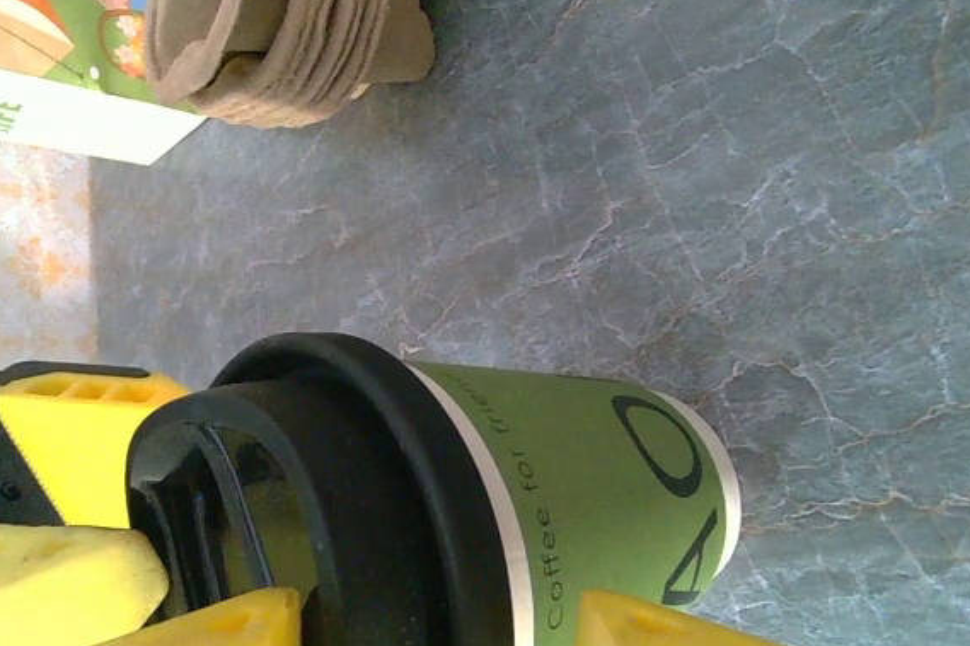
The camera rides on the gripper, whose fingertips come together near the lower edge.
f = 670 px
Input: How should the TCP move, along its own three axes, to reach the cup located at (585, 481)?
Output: 0.026 meters right; 0.003 meters up; 0.030 meters forward
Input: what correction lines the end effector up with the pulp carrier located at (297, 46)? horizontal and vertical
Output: 0.043 meters left; 0.073 meters up
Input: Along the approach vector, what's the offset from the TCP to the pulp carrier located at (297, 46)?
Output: about 0.154 meters
